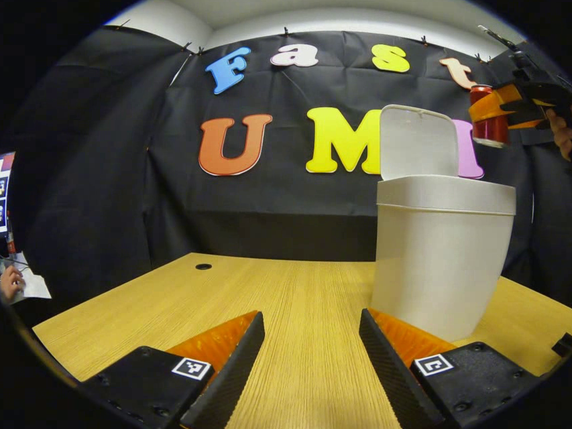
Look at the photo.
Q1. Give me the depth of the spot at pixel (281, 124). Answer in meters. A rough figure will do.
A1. 0.74 meters

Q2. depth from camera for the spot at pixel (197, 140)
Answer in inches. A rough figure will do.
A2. 30 inches

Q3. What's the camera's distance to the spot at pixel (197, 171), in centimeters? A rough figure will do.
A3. 76 centimeters

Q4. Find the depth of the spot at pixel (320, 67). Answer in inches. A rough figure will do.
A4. 28 inches

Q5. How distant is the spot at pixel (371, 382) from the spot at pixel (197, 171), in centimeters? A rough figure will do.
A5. 85 centimeters

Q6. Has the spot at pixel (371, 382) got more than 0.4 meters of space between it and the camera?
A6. no

